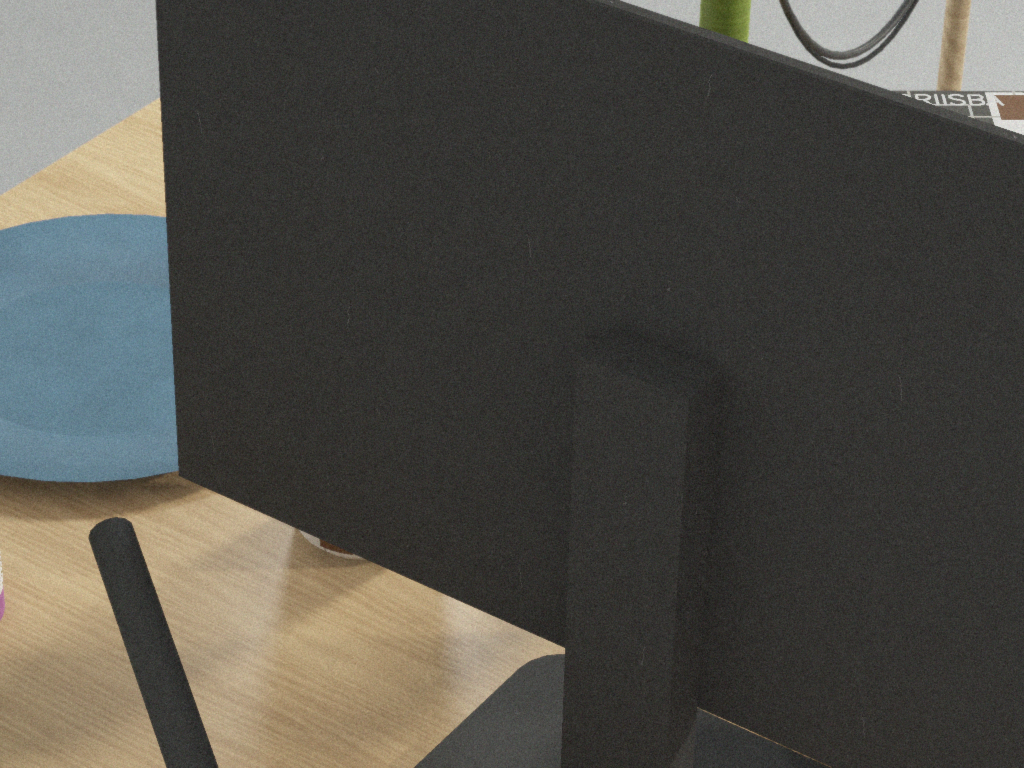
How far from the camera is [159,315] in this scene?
184.4 cm

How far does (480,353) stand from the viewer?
1.403m

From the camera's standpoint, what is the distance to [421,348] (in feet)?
4.668

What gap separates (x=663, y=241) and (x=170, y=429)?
0.510 meters

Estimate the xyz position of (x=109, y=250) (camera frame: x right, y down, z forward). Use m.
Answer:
(-0.238, -0.079, 1.887)

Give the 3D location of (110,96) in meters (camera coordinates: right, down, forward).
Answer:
(-0.439, -0.314, 3.496)

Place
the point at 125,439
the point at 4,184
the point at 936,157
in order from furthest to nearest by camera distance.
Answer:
1. the point at 4,184
2. the point at 125,439
3. the point at 936,157

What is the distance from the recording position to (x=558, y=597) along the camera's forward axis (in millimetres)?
1449

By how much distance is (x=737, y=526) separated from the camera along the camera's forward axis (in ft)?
4.473

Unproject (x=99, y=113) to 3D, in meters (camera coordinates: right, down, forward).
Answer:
(-0.447, -0.293, 3.465)

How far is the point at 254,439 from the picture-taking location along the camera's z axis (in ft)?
4.982

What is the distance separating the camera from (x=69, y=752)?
154.1cm

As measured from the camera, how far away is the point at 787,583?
136.3cm

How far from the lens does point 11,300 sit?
1852 mm

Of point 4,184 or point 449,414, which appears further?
point 4,184

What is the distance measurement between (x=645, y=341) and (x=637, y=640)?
0.139 meters

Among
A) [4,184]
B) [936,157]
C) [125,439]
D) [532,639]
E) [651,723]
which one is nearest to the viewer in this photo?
[936,157]

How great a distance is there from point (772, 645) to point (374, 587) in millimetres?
322

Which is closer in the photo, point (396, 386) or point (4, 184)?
point (396, 386)

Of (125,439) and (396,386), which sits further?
(125,439)

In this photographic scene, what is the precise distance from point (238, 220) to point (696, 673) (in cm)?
29.1

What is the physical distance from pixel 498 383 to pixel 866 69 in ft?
7.343

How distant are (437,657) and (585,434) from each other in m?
0.287
